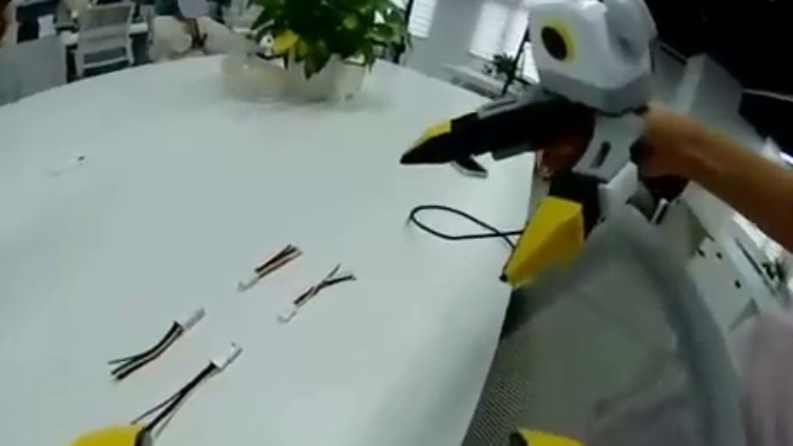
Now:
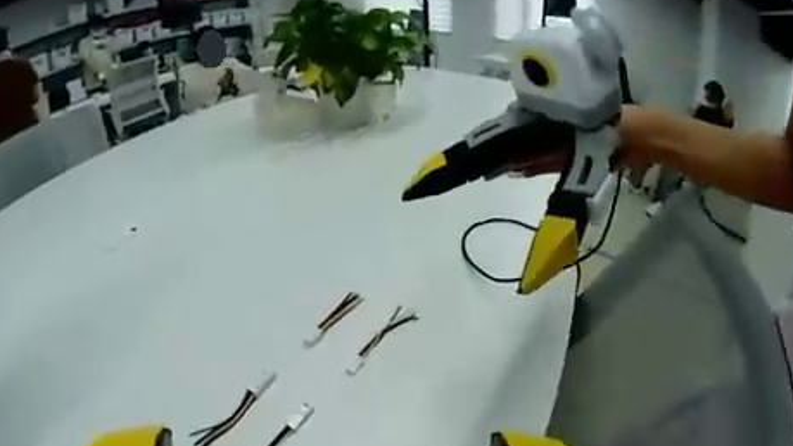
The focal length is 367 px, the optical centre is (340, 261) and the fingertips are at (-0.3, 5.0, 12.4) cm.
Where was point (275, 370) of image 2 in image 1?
[204, 306]
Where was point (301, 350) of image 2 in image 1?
[234, 291]
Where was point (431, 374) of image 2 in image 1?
[364, 333]
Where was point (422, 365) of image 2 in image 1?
[356, 323]
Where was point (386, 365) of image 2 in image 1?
[319, 318]
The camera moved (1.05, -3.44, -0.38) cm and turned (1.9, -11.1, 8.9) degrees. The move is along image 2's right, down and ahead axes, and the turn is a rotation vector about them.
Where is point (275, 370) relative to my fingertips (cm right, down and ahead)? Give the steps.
Same point in image 1: (204, 306)
Lens distortion: small
With the camera's turn undone = (204, 306) rotated by (-1.9, 11.1, -8.9) degrees = (289, 330)
Shift in y = 330 - 370 = -40 px
Pixels from centre = 330 - 261 = 69 px
Depth = (focal length × move down - pixels from centre × move ahead) / shift = (367 × (-3.44) - 69 × (-0.38)) / (-40) = (-1262.48 - (-26.22)) / (-40) = -1236.26 / (-40) = 30.9 cm
Right of the camera ≈ -5.6 cm
Down from the camera ≈ 9.5 cm
From the fingertips = (right, down, depth) - fingertips = (-5.6, 9.5, 30.9) - (-0.3, 5.0, 12.4) = (-5.3, 4.5, 18.5) cm
Between the fingers? no
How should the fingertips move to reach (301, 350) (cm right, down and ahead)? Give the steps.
Same point in image 1: (234, 291)
Lens distortion: small
With the camera's turn undone = (234, 291) rotated by (-1.9, 11.1, -8.9) degrees = (314, 312)
Shift in y = 312 - 350 = -38 px
Pixels from centre = 312 - 261 = 51 px
Depth = (focal length × move down - pixels from centre × move ahead) / shift = (367 × (-3.44) - 51 × (-0.38)) / (-38) = (-1262.48 - (-19.38)) / (-38) = -1243.1 / (-38) = 32.7 cm
Right of the camera ≈ -3.5 cm
Down from the camera ≈ 8.1 cm
From the fingertips = (right, down, depth) - fingertips = (-3.5, 8.1, 32.7) - (-0.3, 5.0, 12.4) = (-3.2, 3.1, 20.3) cm
Between the fingers? no
